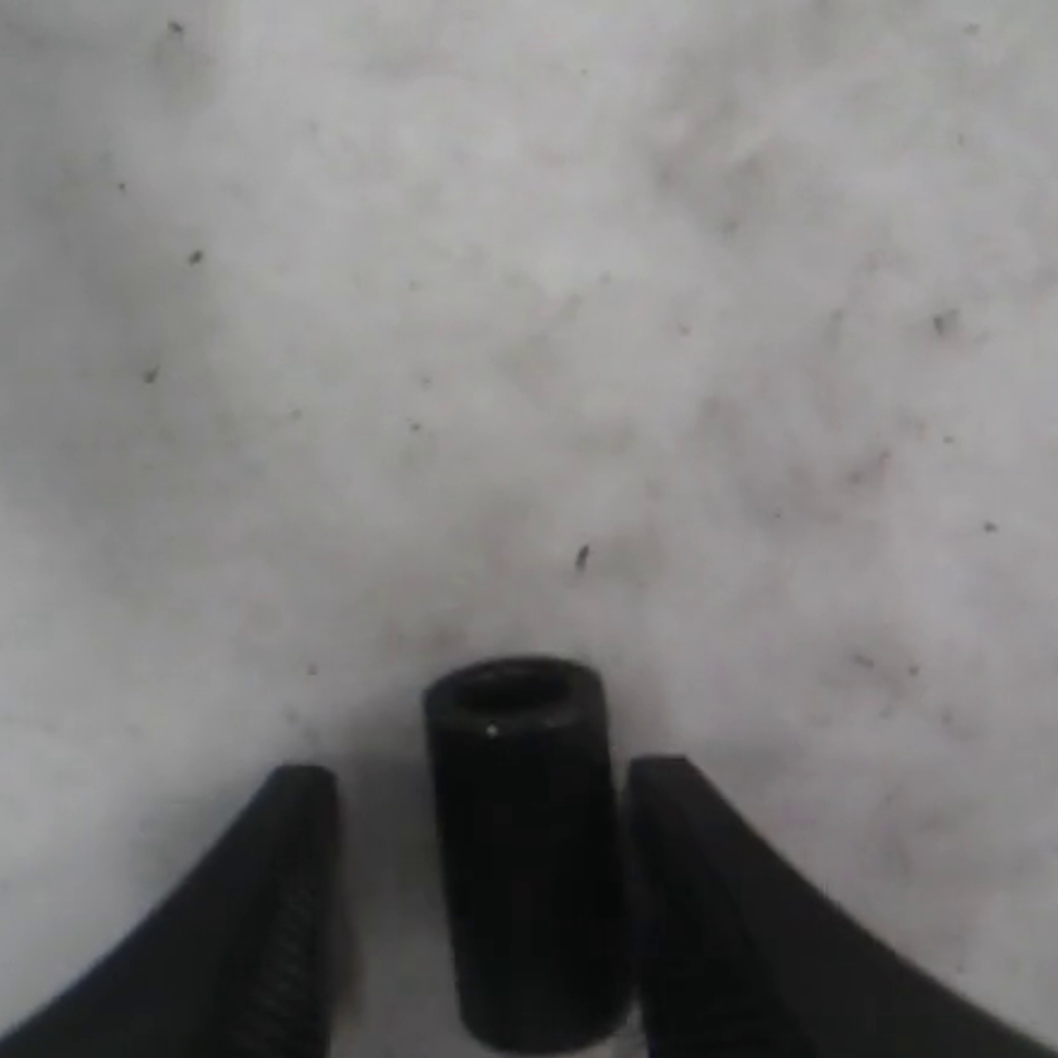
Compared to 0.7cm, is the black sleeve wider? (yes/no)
yes
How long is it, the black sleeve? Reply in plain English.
I'd put the black sleeve at 3.7cm.
